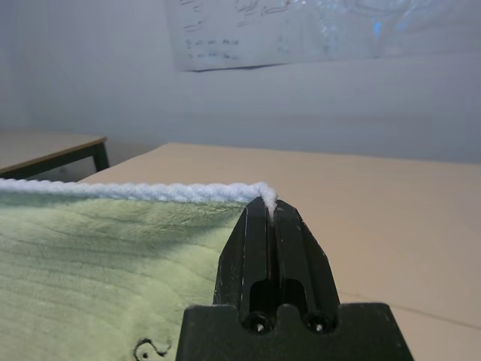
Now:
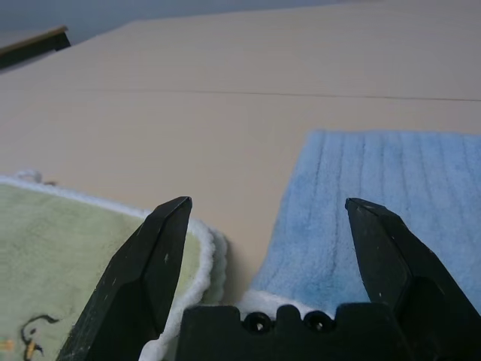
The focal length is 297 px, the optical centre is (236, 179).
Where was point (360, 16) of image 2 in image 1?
[376, 178]
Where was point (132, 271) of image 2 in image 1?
on the gripper
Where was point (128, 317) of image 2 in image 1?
on the gripper
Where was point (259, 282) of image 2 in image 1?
out of view
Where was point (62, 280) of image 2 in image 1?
out of view
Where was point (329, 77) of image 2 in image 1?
[362, 270]
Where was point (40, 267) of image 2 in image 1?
out of view
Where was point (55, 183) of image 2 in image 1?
out of view
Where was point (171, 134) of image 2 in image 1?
hidden
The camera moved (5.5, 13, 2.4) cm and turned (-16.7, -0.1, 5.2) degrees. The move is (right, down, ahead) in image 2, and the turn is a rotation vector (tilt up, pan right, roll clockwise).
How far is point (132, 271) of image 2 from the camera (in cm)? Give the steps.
Match in image 1: it moves with the camera, so can't triangulate
Estimated depth ≈ 7.6 cm
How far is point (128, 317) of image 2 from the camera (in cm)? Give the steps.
Match in image 1: it moves with the camera, so can't triangulate
Estimated depth ≈ 7.3 cm
